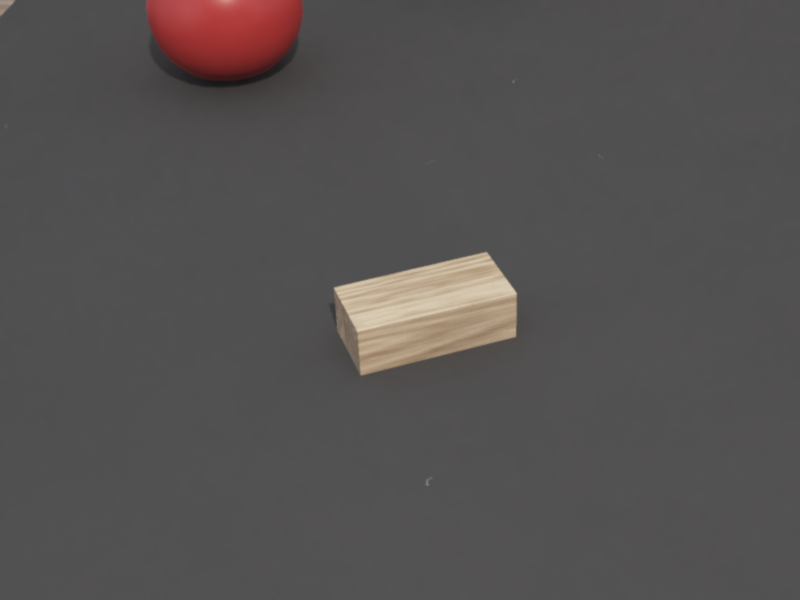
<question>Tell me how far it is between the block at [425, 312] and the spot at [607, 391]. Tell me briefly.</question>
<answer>The distance is about 5.8 cm.</answer>
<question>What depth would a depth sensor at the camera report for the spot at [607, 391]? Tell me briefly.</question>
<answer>The spot at [607, 391] sits about 39.4 cm away.</answer>
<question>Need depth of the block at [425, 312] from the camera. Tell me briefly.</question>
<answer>About 40.1 cm.</answer>
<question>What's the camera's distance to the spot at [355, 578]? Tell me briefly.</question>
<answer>Roughly 34.0 cm.</answer>
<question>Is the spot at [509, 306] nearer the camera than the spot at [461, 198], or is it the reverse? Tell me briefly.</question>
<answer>That would be the spot at [509, 306].</answer>
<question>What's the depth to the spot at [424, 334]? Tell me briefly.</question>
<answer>Roughly 40.3 cm.</answer>
